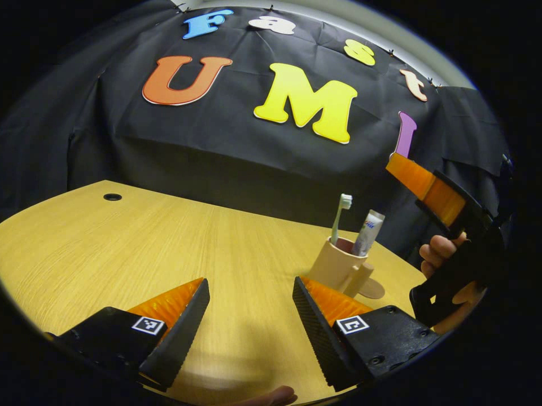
Straight-line distance, the spot at x=108, y=256 to the spot at x=271, y=319? (in centimetres) Number only.
Answer:
24.0
how far away is the spot at x=108, y=256 from the camera in this shot
(in centimetres) Number only.
Answer:
16.4
The spot at x=315, y=147 closer than 40 centimeters to the lens?
Answer:
Nope
Depth of the spot at x=145, y=141 from the viewer? (in centimetres) Number only.
Answer:
44.0
How far is the spot at x=145, y=141 away from the spot at x=256, y=175? (in centimetres) Number only.
Answer:
38.4
which one is more distant the spot at x=232, y=74 or the spot at x=271, y=319
Answer:
spot at x=232, y=74
Depth reading at the spot at x=173, y=94? (in centimetres) Number only.
Answer:
42.8
